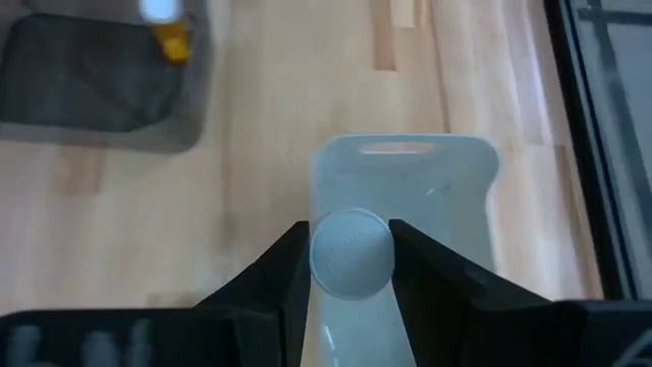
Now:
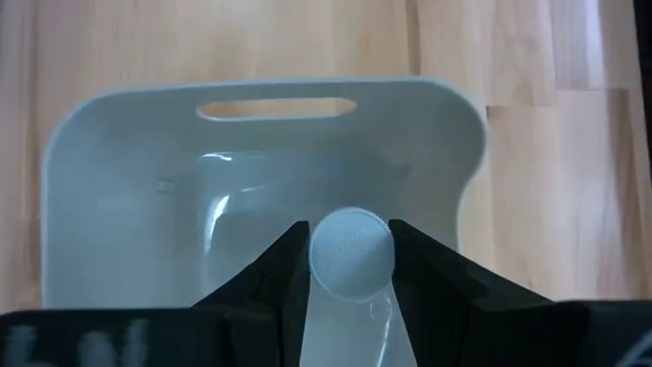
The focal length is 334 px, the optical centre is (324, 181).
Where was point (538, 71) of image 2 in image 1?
[515, 134]
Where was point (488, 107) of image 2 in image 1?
hidden
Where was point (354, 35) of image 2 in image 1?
[412, 110]
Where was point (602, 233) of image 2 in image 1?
[558, 227]
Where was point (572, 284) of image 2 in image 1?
[544, 257]
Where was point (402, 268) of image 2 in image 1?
on the gripper
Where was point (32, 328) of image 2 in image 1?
on the gripper
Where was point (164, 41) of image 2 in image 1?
[304, 108]
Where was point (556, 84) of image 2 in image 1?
[525, 141]
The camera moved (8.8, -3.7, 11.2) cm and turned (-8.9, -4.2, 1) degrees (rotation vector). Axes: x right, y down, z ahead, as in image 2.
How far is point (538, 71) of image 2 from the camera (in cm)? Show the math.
In image 1: (515, 134)
Lens distortion: small
With the camera's turn undone = (515, 134) rotated by (8.9, 4.2, -1) degrees = (556, 72)
Parallax in x = 556 - 538 = 18 px
Pixels from centre = 556 - 324 = 232 px
Depth = (focal length * move right - pixels from centre * move ahead) / parallax = (334 * 8.8 - 232 * 11.2) / 18 = (2939.2 - 2598.4) / 18 = 340.8 / 18 = 18.9 cm
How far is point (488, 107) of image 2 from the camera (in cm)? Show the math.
In image 1: hidden, so can't triangulate
Depth: about 18.2 cm
